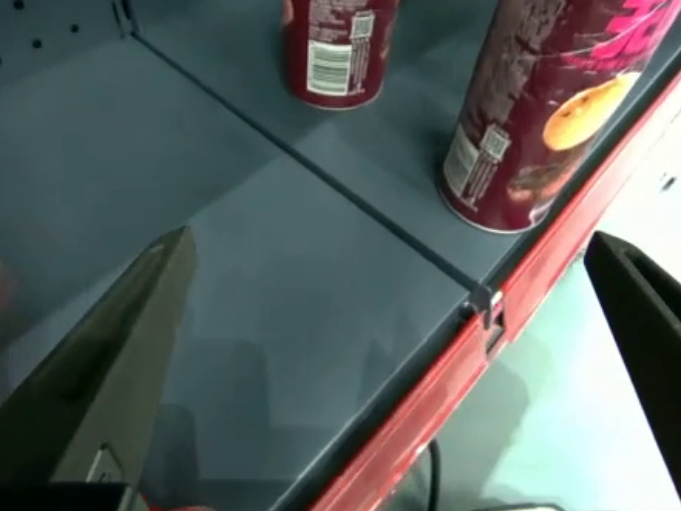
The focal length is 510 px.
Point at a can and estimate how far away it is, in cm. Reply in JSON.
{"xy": [578, 31], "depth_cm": 18.9}
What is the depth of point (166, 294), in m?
0.108
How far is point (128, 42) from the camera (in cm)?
33.5
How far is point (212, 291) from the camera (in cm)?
24.5
